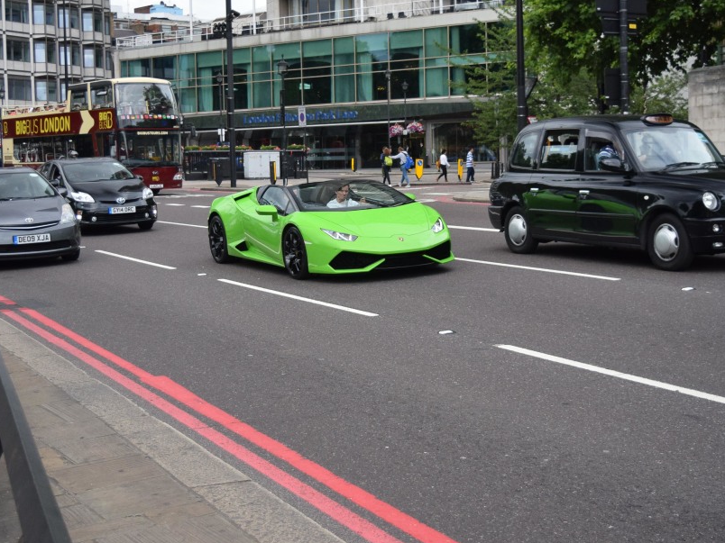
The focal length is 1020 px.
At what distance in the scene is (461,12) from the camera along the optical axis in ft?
202

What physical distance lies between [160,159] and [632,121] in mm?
26485

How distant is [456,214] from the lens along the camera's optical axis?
2374 cm

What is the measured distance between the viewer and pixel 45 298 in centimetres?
1276

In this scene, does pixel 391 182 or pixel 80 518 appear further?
pixel 391 182

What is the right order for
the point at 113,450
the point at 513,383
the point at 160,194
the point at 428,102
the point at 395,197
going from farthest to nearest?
the point at 428,102 > the point at 160,194 > the point at 395,197 > the point at 513,383 > the point at 113,450

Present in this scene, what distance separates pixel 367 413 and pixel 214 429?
100cm

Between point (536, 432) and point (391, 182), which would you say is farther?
point (391, 182)

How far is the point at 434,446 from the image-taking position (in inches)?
235

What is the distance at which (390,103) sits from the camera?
210ft

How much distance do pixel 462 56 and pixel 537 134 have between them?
150ft

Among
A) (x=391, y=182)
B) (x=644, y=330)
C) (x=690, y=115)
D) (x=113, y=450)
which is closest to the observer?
(x=113, y=450)

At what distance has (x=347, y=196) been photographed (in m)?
13.9

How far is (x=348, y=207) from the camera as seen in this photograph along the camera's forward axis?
44.8 feet

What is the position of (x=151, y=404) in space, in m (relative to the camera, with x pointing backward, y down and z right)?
(-7.18, 0.93, -1.48)

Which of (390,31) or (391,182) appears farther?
(390,31)

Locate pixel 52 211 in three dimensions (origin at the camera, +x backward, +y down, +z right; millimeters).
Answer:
(-16526, -980, -5018)

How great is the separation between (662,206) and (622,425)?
707 centimetres

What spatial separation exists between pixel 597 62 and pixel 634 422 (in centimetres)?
2661

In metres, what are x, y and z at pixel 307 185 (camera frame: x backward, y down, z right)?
(-14.25, -1.21, -0.77)

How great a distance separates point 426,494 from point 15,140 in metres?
41.2

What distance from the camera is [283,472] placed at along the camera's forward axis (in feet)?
18.5

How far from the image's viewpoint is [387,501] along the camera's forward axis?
513cm
